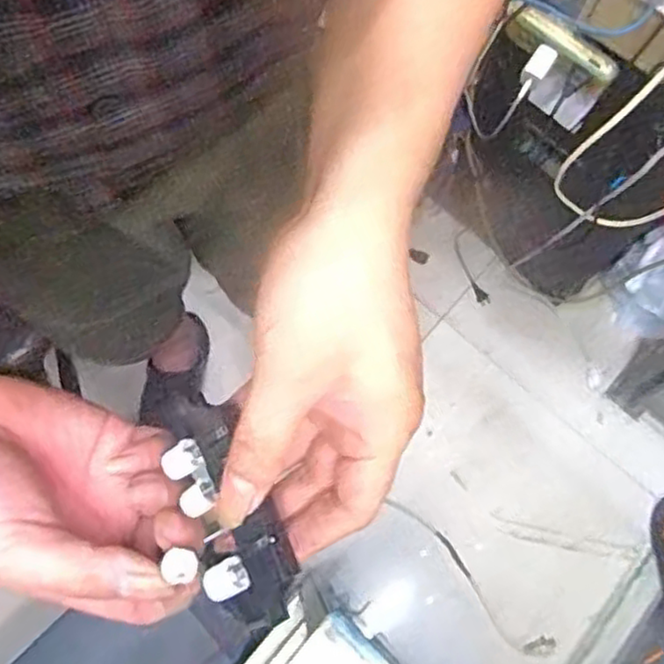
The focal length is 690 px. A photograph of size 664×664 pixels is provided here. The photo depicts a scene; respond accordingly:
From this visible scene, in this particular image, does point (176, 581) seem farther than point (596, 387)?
No

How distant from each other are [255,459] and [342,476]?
0.131 feet

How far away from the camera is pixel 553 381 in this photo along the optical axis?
146.4 cm

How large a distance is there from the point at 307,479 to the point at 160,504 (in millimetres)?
67

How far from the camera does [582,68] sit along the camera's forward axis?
848 mm

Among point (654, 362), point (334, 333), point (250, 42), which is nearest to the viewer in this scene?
point (334, 333)

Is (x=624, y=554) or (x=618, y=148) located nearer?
(x=618, y=148)

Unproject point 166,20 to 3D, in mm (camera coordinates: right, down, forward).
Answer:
(-75, -140, 299)

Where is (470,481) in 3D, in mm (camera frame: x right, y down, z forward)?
(272, 290, 1382)

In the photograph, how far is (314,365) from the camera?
0.264 m

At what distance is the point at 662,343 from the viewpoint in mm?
1299

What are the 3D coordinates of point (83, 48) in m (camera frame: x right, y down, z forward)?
(-0.111, -0.127, 0.299)

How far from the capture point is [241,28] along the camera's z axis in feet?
1.082

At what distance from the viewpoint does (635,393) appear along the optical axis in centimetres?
136.7

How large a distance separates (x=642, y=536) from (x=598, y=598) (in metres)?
0.148

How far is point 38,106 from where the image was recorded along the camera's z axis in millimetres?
332

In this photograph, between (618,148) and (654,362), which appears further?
(654,362)

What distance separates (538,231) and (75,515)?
37.04 inches

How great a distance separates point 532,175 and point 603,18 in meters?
0.327

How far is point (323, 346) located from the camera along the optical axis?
0.866 ft

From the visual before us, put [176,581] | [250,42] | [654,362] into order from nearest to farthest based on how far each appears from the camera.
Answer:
[176,581] → [250,42] → [654,362]

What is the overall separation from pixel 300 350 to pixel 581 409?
128.0 cm

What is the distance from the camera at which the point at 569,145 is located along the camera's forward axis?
3.328ft
